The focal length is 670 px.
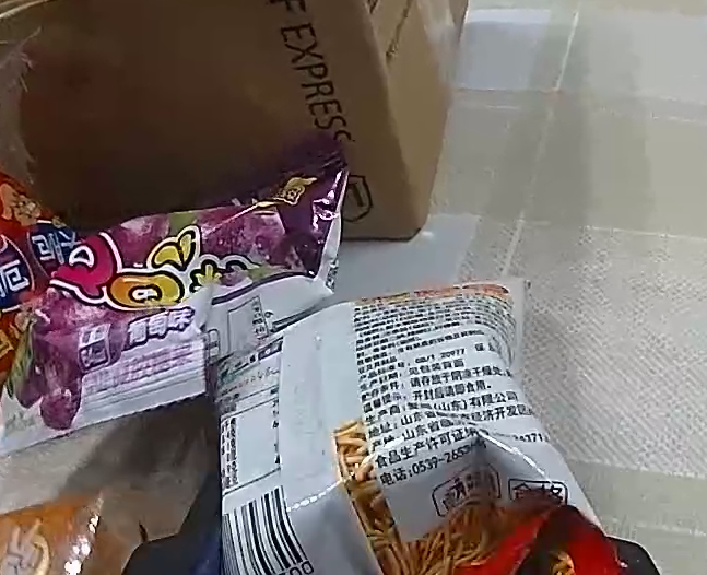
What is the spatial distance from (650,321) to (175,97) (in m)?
0.149

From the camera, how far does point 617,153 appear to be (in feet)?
0.728

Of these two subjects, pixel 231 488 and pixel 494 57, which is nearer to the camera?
pixel 231 488

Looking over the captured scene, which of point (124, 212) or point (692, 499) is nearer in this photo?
point (692, 499)

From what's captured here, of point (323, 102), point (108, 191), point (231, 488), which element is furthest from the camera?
point (108, 191)

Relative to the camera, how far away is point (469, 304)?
4.93 inches

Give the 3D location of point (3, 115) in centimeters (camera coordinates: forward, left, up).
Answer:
(20.6, 12.2, 6.1)

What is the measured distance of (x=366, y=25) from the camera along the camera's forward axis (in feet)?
0.522

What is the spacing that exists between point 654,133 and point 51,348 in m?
0.209

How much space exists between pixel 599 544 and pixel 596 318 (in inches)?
3.96

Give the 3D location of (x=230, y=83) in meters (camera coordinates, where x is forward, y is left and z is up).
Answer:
(0.177, 0.034, 0.056)

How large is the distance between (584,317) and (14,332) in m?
0.168

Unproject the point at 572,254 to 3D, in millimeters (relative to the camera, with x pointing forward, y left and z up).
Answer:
(196, -66, 10)

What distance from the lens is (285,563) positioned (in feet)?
0.309

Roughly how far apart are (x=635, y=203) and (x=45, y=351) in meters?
0.178

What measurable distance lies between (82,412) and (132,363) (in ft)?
0.051

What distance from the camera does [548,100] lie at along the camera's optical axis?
0.253 meters

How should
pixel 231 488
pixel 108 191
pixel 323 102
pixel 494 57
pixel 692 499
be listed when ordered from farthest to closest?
pixel 494 57 → pixel 108 191 → pixel 323 102 → pixel 692 499 → pixel 231 488

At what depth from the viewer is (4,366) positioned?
18.9 centimetres

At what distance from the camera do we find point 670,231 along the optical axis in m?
0.192

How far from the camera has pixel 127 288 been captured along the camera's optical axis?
0.491 ft

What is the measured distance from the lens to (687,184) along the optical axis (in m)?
0.204

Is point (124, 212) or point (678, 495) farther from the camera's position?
point (124, 212)
